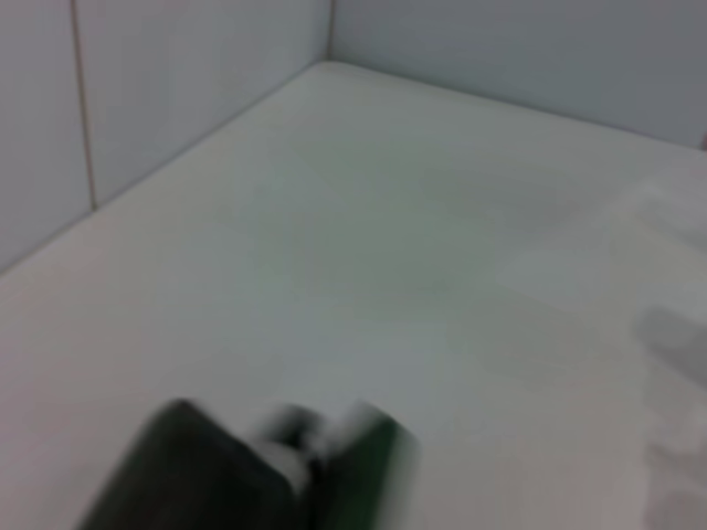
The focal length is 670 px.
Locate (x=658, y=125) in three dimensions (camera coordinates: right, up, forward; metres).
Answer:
(0.299, 0.138, 0.651)

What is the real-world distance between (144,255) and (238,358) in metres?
0.10

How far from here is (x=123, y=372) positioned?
32.1cm

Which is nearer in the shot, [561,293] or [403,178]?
[561,293]

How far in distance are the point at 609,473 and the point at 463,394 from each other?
0.07m

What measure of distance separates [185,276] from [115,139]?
102 mm

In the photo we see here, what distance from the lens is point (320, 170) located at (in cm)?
50.9

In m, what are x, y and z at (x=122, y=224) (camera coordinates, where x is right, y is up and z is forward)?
(-0.138, 0.027, 0.416)

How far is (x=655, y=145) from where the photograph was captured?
64.1 centimetres

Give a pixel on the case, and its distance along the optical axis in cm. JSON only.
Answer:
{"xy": [369, 463], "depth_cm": 20.1}

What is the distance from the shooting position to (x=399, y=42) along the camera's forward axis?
0.68 meters

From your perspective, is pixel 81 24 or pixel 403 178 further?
pixel 403 178

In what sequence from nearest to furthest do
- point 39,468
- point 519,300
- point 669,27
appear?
1. point 39,468
2. point 519,300
3. point 669,27

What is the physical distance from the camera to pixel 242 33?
522 millimetres

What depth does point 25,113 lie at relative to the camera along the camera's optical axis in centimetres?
33.8

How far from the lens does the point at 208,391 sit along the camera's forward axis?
318 millimetres

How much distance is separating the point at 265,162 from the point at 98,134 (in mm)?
137

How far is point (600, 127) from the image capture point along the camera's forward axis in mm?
658
